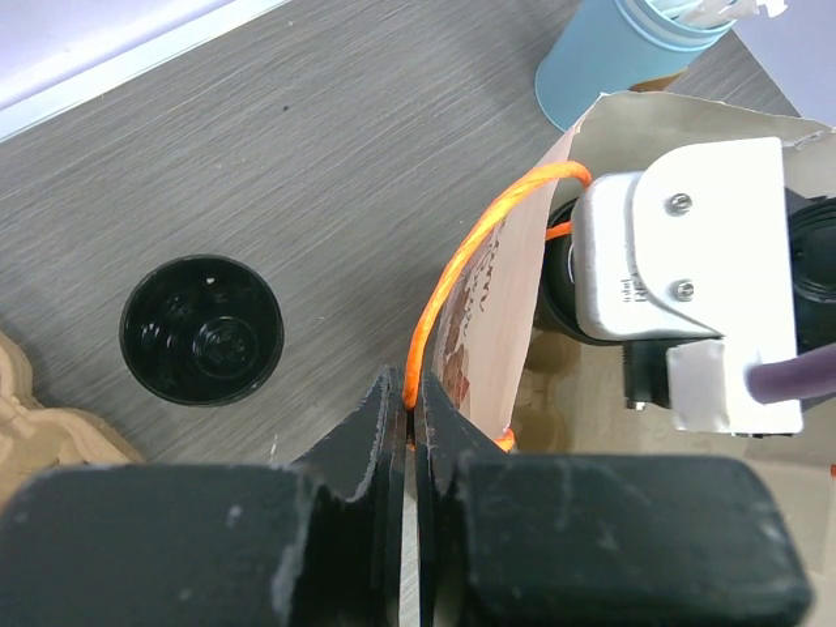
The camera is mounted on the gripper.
Question: Would light from a torch held at the light-blue cup located at [619, 45] have to travel right or left across the picture to reach the black cup located at [201, 338]?
Answer: Left.

Question: Because of the black cup located at [201, 338], which side of the frame is the risky lane, left or right?
Answer: Left.

Question: Do you disagree or agree: the gripper isn't to the left of the light-blue cup located at [619, 45] in the wrist camera image.
Answer: Disagree.

